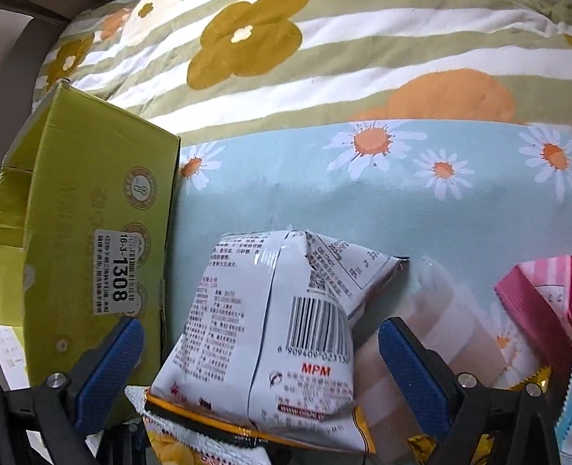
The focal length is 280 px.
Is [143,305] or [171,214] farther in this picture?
[171,214]

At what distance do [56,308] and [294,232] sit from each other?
14.5 centimetres

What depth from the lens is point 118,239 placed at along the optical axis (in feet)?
0.540

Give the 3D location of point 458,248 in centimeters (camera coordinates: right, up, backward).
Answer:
(9.5, -0.8, -13.4)

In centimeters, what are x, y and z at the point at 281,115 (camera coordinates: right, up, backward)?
(-0.3, 17.2, -39.1)

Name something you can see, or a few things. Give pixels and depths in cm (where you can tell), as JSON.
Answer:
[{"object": "flowered pillow", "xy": [304, 42], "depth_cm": 39.7}, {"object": "barcode", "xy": [317, 328], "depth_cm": 10.0}, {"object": "pink striped box", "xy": [569, 285]}]

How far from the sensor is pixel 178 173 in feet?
0.766

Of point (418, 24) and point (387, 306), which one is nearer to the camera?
point (387, 306)

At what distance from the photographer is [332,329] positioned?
10.0 centimetres

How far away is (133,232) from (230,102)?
1.162 feet

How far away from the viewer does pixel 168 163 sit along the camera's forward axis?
20.8cm

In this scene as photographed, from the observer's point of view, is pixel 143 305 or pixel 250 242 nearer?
pixel 250 242

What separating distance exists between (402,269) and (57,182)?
0.201 metres

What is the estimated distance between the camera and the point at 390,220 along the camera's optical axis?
0.500 feet

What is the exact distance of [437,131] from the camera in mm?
154

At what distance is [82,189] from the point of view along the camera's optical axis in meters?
0.137

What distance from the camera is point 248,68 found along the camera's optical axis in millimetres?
442

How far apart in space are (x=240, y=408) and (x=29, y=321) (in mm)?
128
